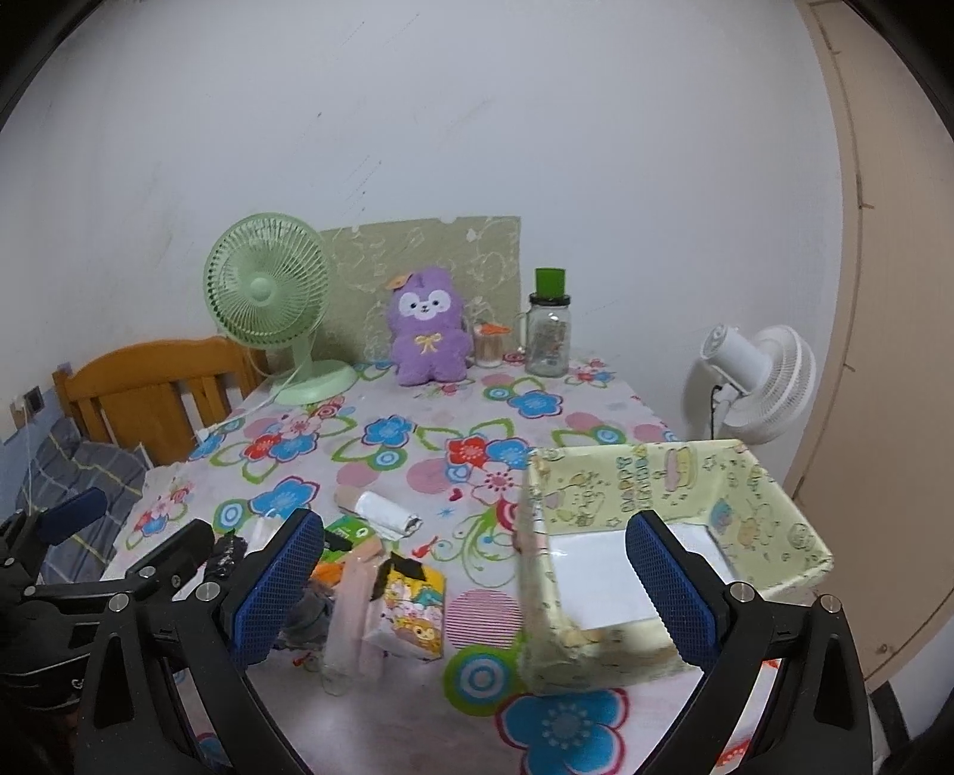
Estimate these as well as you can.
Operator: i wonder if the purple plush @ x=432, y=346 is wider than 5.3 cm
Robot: Yep.
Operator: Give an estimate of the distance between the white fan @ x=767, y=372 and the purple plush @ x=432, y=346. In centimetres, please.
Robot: The straight-line distance between the white fan @ x=767, y=372 and the purple plush @ x=432, y=346 is 70 cm.
